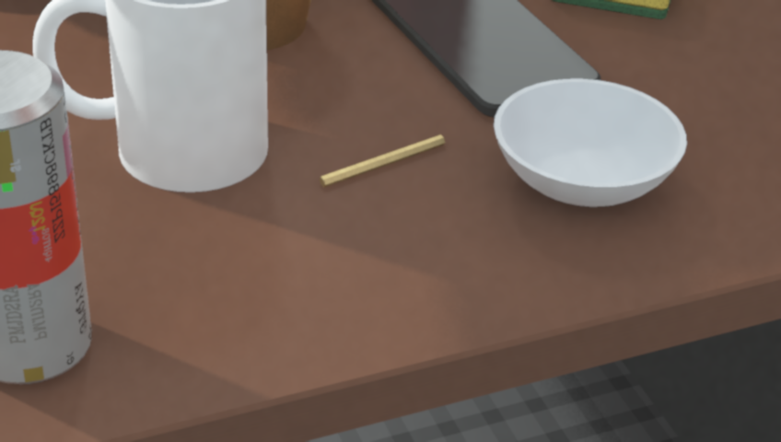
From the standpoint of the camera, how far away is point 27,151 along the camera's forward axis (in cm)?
55.9

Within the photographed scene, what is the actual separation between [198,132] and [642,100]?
22.5 cm

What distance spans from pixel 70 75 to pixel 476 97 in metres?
0.219

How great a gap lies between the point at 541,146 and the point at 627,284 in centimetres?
10.5

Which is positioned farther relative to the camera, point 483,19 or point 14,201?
point 483,19

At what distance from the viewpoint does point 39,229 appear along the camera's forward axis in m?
0.582

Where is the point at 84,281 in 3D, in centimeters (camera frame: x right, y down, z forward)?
(-12.6, 2.5, 62.5)

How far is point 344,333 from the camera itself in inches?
26.06

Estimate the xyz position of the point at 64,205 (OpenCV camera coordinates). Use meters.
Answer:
(-0.127, -0.006, 0.588)

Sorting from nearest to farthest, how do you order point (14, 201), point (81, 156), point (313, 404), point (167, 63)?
point (14, 201), point (313, 404), point (167, 63), point (81, 156)

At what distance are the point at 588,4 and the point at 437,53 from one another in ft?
0.378

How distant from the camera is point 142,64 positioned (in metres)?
0.700

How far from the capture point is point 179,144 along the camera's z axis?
2.370 ft

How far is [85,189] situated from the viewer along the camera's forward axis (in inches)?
29.07

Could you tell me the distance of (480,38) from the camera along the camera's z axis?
33.45 inches

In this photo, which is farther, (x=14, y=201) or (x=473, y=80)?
(x=473, y=80)

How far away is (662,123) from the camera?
75.9cm

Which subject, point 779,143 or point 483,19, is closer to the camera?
point 779,143

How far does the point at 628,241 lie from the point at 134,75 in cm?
24.6

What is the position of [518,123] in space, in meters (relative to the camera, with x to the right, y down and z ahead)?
(0.064, -0.049, 0.765)

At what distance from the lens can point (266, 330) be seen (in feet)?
2.172

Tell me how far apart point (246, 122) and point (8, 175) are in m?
0.187

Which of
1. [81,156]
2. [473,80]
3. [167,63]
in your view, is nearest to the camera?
[167,63]
